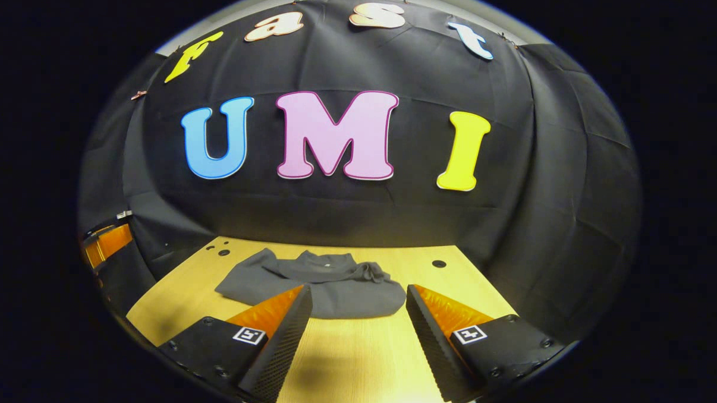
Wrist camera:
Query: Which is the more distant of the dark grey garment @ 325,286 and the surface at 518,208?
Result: surface at 518,208
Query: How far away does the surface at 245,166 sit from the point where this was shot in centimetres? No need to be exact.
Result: 53
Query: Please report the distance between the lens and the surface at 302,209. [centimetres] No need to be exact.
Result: 63
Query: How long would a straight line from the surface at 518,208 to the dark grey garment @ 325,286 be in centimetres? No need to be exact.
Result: 83
